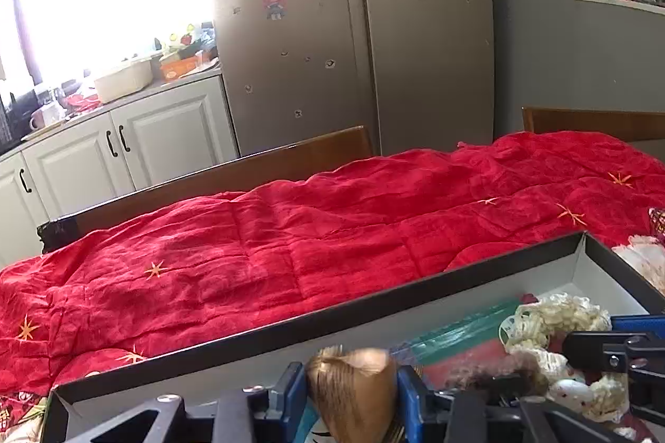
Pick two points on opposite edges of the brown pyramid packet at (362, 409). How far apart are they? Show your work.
Real size ≈ 2.8 cm
Endpoints: (317, 409), (395, 409)
Size in the image = 395 − 317 = 78 px
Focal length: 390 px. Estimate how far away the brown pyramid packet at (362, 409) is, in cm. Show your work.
Distance = focal length × real size / size in the image = 390 × 2.8 / 78 = 14.0 cm
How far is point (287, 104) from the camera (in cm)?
108.1
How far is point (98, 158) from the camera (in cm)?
126.7
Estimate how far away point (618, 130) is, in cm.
56.2
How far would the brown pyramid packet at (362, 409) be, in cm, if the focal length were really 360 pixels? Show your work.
Distance = focal length × real size / size in the image = 360 × 2.8 / 78 = 12.9 cm
